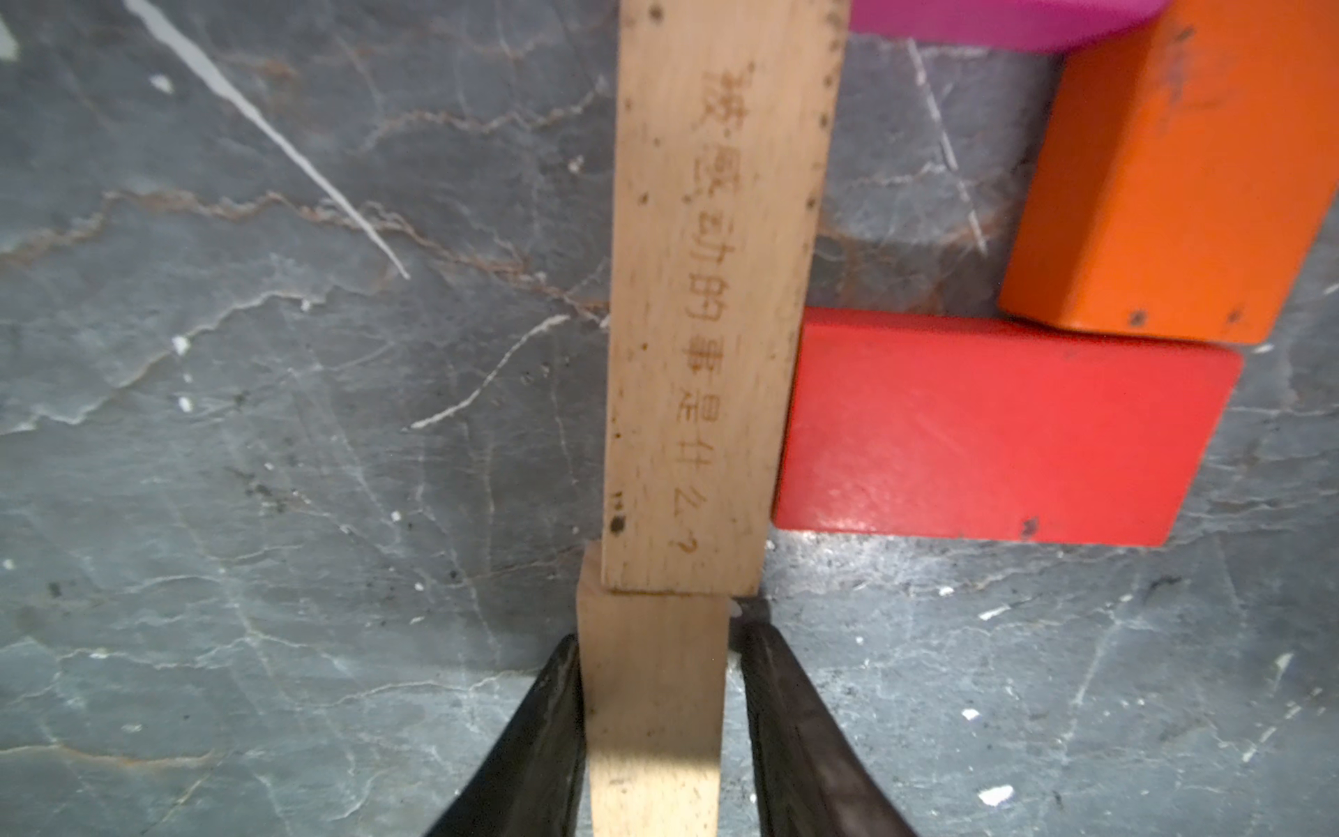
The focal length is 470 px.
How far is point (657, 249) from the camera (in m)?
0.057
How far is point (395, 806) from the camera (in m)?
0.108
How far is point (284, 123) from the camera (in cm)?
6.5
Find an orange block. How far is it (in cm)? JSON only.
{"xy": [1188, 167], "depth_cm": 5.4}
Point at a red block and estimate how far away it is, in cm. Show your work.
Position in the image: (969, 428)
Opposite edges: (789, 417), (1205, 446)
Size in the image = sqrt((1205 - 789)^2 + (446 - 417)^2) = 417 px
Physical size: about 5.9 cm
Depth = focal length * physical size / size in the image = 470 * 5.9 / 417 = 6.6 cm
